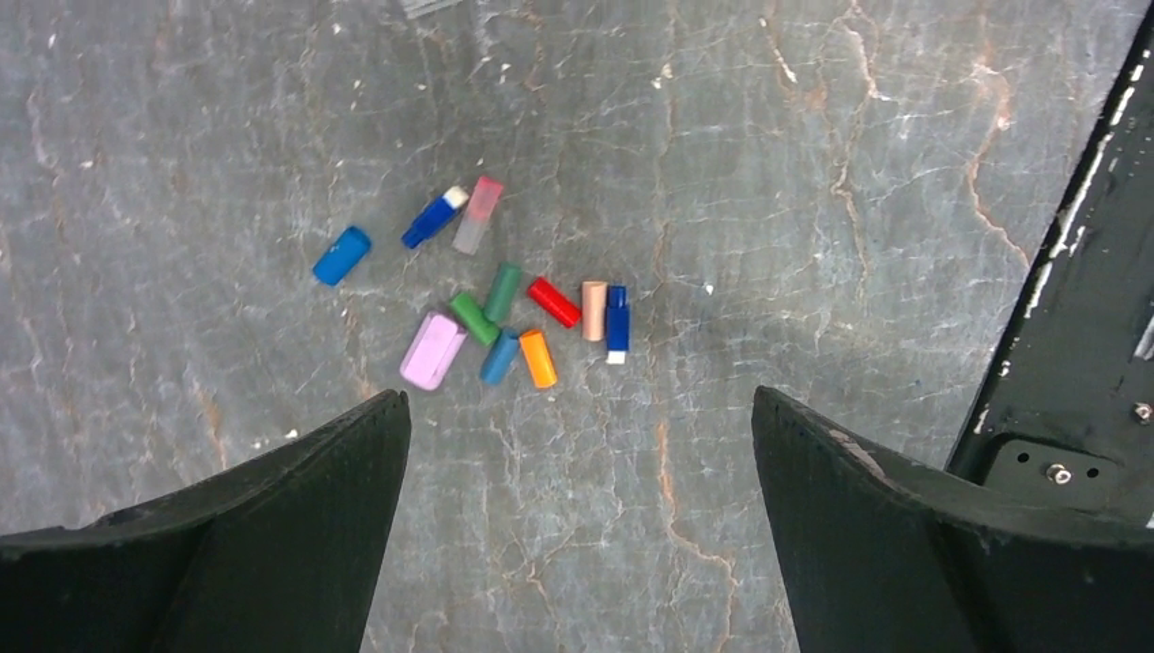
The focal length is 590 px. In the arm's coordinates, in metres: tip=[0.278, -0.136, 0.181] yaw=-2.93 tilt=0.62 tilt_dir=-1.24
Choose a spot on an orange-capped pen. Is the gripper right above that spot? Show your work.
Orange-capped pen: pixel (535, 350)
Where the gripper would land: (608, 280)
Error right in the picture ~ -0.039 m
Error up in the picture ~ -0.037 m
Picture right, in the arm's axes = (cos(yaw), sin(yaw)) = (cos(-2.93), sin(-2.93)) = (-0.978, -0.210)
Picture up, in the arm's axes = (-sin(yaw), cos(yaw)) = (0.210, -0.978)
Move = error right * picture right + error up * picture up = -0.039 * (-0.978, -0.210) + (-0.037) * (0.210, -0.978) = (0.030, 0.044) m
Target = tip + move = (0.278, -0.136) + (0.030, 0.044) = (0.308, -0.092) m
Distance to move = sqrt(0.030**2 + 0.044**2) = 0.053 m
Lined up (within 0.02 m)? 0.053 >= 0.02, so no
